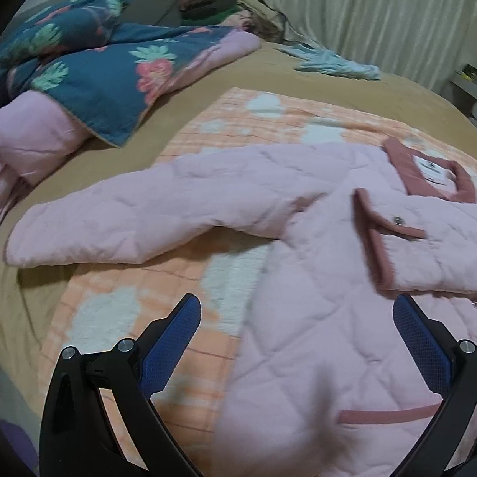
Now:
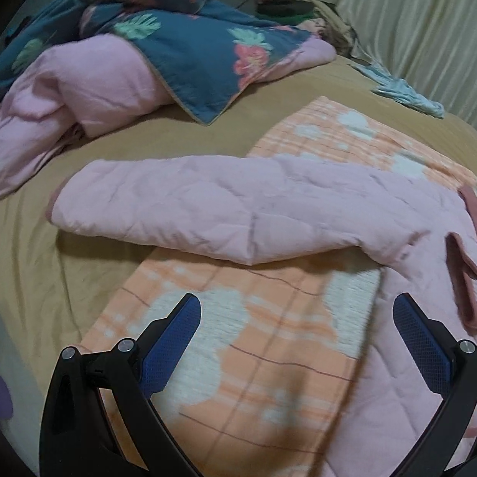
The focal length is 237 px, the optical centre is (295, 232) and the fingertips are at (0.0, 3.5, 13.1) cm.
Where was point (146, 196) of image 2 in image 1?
[63, 225]
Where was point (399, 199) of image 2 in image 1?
[291, 168]
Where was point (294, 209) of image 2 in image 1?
[167, 205]
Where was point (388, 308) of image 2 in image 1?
[264, 284]
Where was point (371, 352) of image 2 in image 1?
[244, 330]
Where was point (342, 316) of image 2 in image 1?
[225, 296]
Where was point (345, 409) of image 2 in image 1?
[227, 388]
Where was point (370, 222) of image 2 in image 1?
[236, 200]
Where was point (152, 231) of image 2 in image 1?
[67, 251]
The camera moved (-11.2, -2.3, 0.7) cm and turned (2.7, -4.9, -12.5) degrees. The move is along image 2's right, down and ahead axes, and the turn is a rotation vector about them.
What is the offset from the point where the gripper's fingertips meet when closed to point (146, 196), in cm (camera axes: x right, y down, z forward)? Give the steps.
In image 1: (63, 225)
Lens distortion: too large to triangulate
Estimated depth ~ 20.8 cm
Right of the camera ~ -15.4 cm
Down from the camera ~ -3.7 cm
Offset = (right, down, depth) - fingertips = (-15.4, -3.7, 20.8) - (0.0, 3.5, 13.1) = (-15.4, -7.2, 7.7) cm
Between the fingers? no
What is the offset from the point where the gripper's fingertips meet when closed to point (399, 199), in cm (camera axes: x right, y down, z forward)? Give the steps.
In image 1: (291, 168)
Lens distortion: too large to triangulate
Estimated depth ~ 31.9 cm
Right of the camera ~ 15.2 cm
Down from the camera ~ -4.8 cm
Offset = (right, down, depth) - fingertips = (15.2, -4.8, 31.9) - (0.0, 3.5, 13.1) = (15.2, -8.3, 18.8) cm
Between the fingers? no
